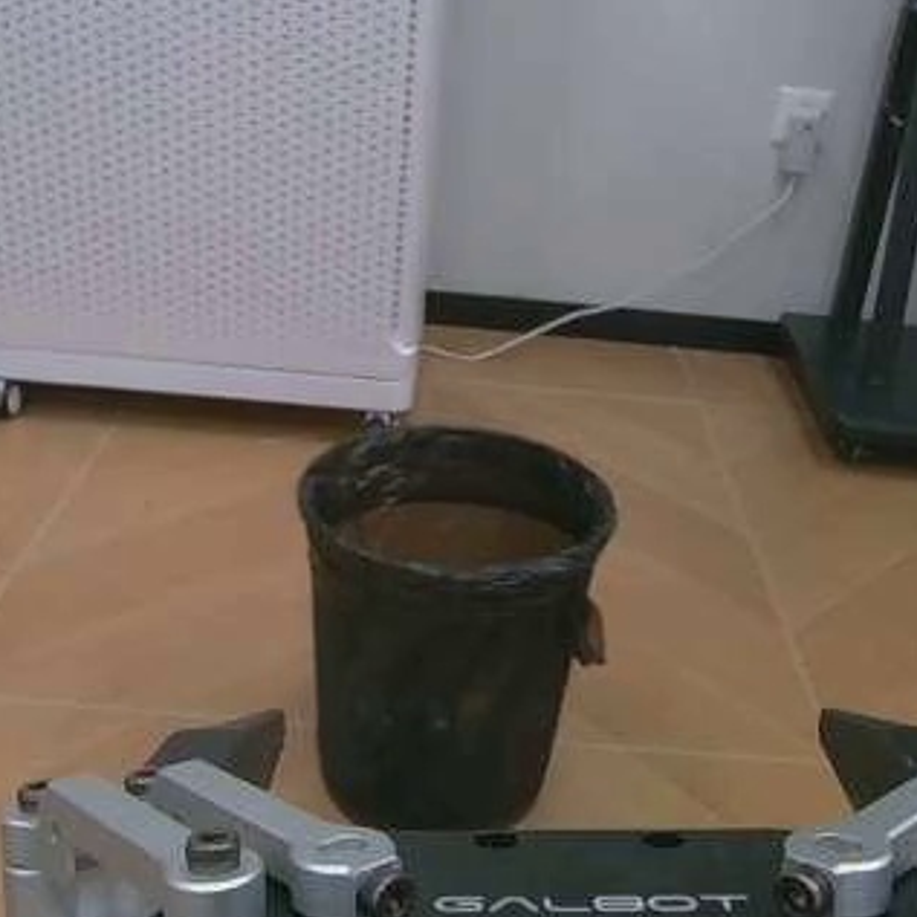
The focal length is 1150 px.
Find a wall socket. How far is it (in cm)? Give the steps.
Location: (802, 108)
Opposite edges: (792, 176), (805, 87)
Size in the image = √((805 - 792)² + (176 - 87)²) = 90 px
Real size ≈ 13.4 cm
Depth = focal length × real size / size in the image = 1150 × 13.4 / 90 = 171.2 cm
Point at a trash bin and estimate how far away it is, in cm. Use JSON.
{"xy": [455, 539], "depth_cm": 98.1}
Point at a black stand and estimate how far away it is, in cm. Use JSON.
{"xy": [886, 383], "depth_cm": 162.9}
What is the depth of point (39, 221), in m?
1.353
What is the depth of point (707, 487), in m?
1.495
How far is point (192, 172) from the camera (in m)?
1.325
